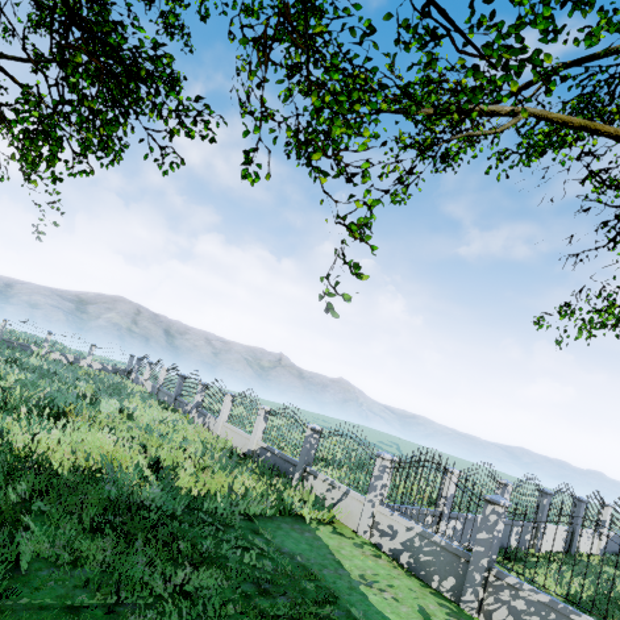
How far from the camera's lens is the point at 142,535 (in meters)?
6.52

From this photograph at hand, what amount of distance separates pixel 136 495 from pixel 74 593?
3377mm

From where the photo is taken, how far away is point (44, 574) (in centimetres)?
495

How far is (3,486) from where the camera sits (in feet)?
22.2

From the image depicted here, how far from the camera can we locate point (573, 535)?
1834 centimetres

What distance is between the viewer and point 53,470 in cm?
854

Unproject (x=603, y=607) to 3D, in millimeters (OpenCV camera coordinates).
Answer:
(7768, 8041, 11311)

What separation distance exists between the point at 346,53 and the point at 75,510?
11.2 meters

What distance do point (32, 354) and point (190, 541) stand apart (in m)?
26.6

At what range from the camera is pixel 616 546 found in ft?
70.2

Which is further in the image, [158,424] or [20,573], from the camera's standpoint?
[158,424]

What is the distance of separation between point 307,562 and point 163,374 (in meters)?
21.1

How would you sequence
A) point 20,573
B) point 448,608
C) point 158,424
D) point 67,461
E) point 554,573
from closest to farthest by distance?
point 20,573, point 448,608, point 67,461, point 554,573, point 158,424

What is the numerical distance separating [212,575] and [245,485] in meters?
4.49

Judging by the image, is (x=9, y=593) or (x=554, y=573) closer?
(x=9, y=593)

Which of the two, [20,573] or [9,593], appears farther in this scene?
[20,573]

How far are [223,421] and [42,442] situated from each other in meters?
9.36

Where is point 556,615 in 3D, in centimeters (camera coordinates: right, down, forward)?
(439, 556, 754)

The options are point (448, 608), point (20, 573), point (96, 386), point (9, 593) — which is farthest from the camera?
point (96, 386)

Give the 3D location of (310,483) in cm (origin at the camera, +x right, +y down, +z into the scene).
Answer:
(-6, 574, 1326)

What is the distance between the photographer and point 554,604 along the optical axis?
7.60 metres

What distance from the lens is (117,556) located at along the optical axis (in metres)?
5.69

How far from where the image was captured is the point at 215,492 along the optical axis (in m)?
10.0
